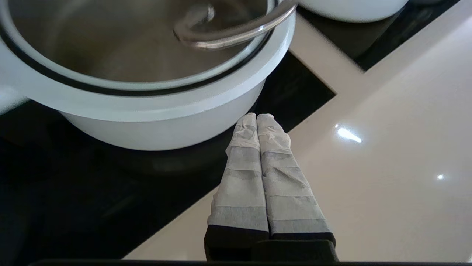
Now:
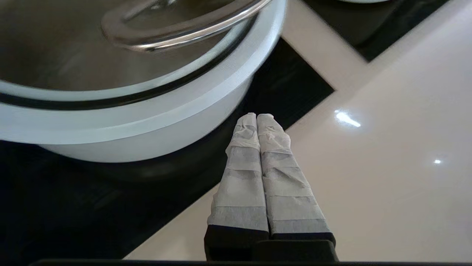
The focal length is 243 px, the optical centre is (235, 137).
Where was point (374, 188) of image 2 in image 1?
[374, 181]
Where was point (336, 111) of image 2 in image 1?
[338, 114]
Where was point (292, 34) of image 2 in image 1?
[297, 49]
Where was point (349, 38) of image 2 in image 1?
[348, 52]
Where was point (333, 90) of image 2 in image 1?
[334, 94]
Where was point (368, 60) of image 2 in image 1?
[365, 71]
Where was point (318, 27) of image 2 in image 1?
[320, 42]
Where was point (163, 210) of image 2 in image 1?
[189, 194]
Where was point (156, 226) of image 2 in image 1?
[183, 207]
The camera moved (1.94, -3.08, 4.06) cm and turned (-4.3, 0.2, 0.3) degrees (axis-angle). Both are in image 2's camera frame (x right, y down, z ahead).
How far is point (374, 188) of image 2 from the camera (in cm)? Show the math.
In image 1: (374, 181)
Lens distortion: small
Corrected for the turn = (374, 181) rotated by (4.3, -0.2, -0.3) degrees = (372, 162)
Shift in y = 162 - 188 = -26 px
Pixels from centre = 162 - 137 = 25 px
Depth = (focal length * move down - pixels from centre * move ahead) / shift = (243 * (-3.08) - 25 * 4.06) / (-26) = (-748.44 - 101.5) / (-26) = -849.94 / (-26) = 32.7 cm
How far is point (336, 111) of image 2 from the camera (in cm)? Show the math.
In image 1: (338, 114)
Lens distortion: small
Corrected for the turn = (338, 114) rotated by (4.3, -0.2, -0.3) degrees = (338, 95)
Shift in y = 95 - 111 = -16 px
Pixels from centre = 95 - 137 = -42 px
Depth = (focal length * move down - pixels from centre * move ahead) / shift = (243 * (-3.08) - (-42) * 4.06) / (-16) = (-748.44 - (-170.52)) / (-16) = -577.92 / (-16) = 36.1 cm
